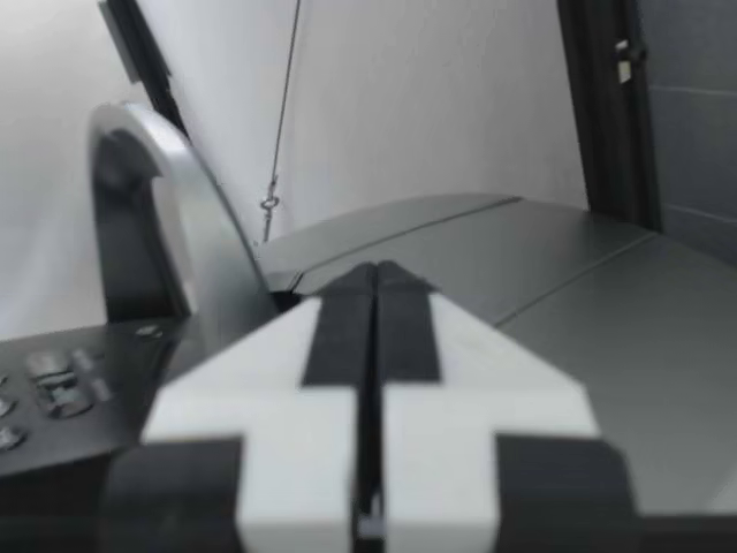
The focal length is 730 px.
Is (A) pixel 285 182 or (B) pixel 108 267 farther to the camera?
(A) pixel 285 182

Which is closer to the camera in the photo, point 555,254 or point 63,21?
point 555,254

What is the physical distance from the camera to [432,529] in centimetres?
5.8

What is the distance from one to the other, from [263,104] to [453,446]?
0.551 meters

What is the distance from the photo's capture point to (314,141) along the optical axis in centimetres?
54.3

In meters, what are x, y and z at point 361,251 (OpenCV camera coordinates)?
(-0.002, -0.014, 0.284)

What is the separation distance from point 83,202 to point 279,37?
0.388 meters

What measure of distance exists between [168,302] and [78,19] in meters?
0.579

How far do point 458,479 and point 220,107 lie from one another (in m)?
0.634

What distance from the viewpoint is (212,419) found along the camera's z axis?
0.068 meters

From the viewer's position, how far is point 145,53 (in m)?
0.700

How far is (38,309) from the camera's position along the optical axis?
872 mm

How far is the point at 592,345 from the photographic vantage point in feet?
0.651

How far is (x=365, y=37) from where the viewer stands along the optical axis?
0.429m

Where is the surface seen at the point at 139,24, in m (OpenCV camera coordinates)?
(-0.211, -0.246, 0.686)

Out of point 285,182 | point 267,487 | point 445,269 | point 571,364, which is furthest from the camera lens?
point 285,182

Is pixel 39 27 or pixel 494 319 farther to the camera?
pixel 39 27

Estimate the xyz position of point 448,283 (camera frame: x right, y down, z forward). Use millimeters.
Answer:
(28, -1, 246)

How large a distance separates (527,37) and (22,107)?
0.594m

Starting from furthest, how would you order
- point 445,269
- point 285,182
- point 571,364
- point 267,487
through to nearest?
point 285,182 > point 445,269 > point 571,364 > point 267,487

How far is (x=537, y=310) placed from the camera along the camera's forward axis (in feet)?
0.720

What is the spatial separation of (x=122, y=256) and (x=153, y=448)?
0.175 meters

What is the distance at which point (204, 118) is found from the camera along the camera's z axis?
0.695 metres
